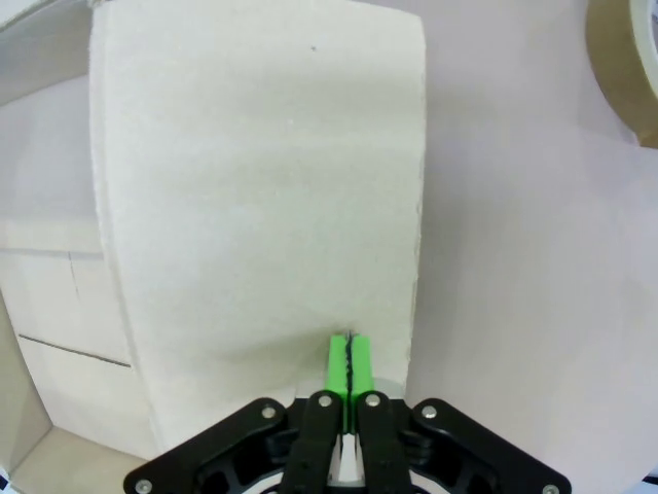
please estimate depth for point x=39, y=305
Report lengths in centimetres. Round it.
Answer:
Around 25 cm.
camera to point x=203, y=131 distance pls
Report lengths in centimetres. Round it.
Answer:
Roughly 10 cm from the viewpoint.
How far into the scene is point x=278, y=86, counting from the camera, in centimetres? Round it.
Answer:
About 10 cm from the camera.
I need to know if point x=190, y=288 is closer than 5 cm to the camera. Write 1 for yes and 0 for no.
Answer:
0
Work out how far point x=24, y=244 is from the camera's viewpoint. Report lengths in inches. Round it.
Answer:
Approximately 9 in.
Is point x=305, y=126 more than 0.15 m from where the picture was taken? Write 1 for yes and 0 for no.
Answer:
0
